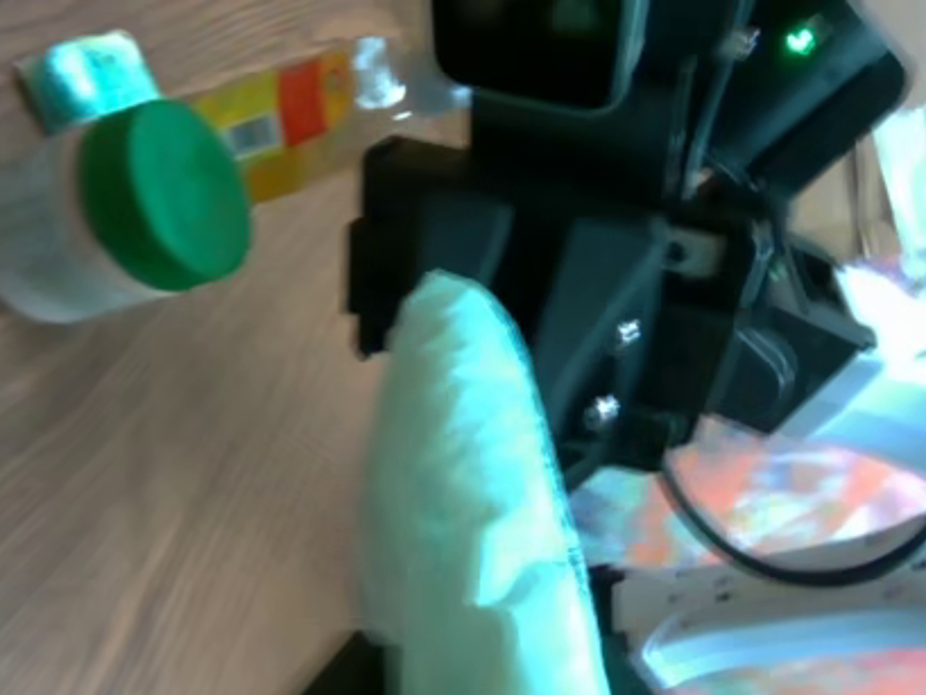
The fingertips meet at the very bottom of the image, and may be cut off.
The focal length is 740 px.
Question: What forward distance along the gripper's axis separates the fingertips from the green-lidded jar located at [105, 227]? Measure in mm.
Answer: Something like 181 mm.

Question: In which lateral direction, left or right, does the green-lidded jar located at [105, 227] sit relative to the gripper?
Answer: The green-lidded jar located at [105, 227]? left.

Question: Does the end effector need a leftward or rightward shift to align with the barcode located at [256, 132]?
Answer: I'd say left.

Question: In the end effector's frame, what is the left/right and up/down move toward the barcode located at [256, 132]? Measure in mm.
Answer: Shift 107 mm left and 37 mm up.

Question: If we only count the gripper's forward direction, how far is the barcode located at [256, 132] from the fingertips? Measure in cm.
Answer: 29.9 cm forward.

